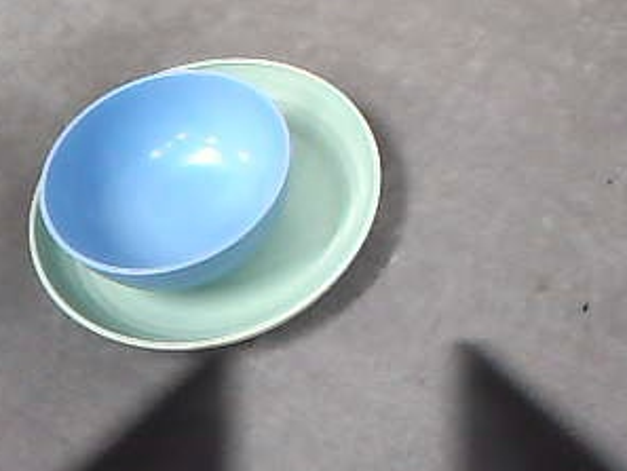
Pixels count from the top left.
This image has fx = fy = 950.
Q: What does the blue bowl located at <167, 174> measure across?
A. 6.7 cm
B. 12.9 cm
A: B
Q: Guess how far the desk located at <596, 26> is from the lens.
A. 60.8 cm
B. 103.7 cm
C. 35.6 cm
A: A
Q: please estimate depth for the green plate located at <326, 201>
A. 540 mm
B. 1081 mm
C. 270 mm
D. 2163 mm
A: A
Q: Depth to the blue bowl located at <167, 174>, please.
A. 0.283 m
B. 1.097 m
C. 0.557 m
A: C
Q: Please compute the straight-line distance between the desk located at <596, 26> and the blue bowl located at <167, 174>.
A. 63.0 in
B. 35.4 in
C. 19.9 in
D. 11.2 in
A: D
